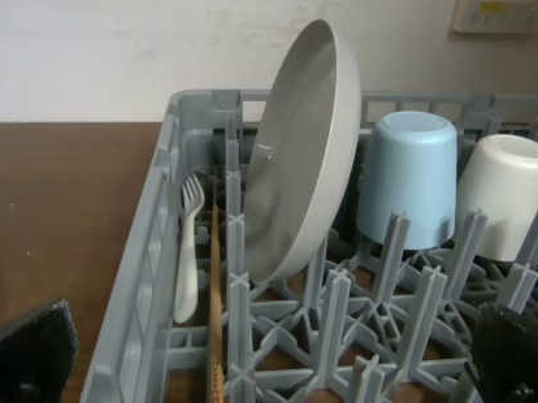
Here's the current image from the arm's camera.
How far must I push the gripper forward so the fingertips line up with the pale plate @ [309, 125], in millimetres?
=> about 226 millimetres
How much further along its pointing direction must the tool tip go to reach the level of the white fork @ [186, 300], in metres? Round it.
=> about 0.15 metres
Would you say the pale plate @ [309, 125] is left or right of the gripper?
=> right
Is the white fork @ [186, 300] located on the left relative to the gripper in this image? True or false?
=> true
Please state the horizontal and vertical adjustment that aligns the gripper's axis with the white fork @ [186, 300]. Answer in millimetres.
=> left by 60 millimetres; down by 130 millimetres
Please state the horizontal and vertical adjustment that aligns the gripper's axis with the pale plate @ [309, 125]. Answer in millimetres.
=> right by 26 millimetres; down by 30 millimetres
